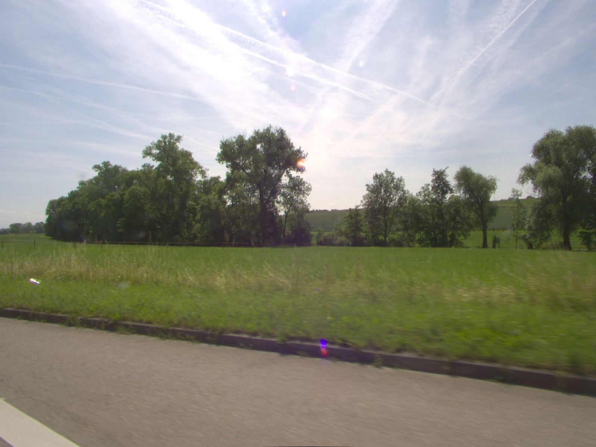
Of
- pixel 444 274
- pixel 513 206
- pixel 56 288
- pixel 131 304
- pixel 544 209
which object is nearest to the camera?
pixel 131 304

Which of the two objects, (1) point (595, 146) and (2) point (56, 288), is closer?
(2) point (56, 288)

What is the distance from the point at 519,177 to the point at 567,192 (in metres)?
7.75

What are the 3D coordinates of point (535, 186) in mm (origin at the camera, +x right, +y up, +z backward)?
(40885, 6081, -62002)

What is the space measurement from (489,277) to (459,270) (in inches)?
158

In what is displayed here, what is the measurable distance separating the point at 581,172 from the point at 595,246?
11560mm

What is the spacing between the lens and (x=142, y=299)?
6.66 m

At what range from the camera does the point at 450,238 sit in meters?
71.9

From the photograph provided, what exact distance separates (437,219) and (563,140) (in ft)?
87.6

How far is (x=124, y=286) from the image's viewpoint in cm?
808

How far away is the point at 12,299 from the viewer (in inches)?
292

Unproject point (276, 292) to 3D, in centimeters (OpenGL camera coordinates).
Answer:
(-42, -128, -704)

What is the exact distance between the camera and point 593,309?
5060 millimetres

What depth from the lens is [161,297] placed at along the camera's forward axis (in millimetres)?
6716

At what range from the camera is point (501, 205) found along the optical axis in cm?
6282

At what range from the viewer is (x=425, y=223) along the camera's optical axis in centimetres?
7324

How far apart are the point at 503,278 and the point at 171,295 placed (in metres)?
15.4

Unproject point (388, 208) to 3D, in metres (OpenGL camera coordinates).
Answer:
(19.64, 3.21, -78.46)

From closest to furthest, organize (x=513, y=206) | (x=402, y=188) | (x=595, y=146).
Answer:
(x=595, y=146), (x=513, y=206), (x=402, y=188)

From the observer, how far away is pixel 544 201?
190 feet

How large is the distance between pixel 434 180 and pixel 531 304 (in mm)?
72832

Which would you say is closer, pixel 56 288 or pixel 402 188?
pixel 56 288

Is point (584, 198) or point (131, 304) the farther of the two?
point (584, 198)
